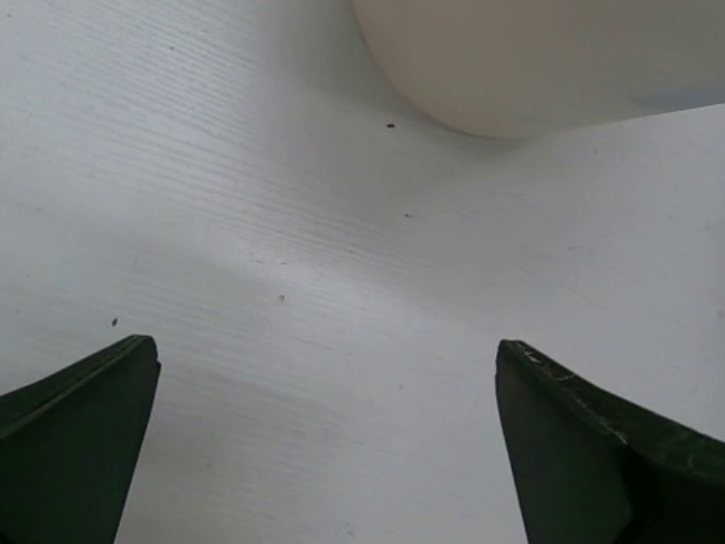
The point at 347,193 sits 295 mm from the camera.
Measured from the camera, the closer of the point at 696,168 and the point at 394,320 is the point at 394,320.
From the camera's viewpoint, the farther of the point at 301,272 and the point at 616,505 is the point at 301,272.
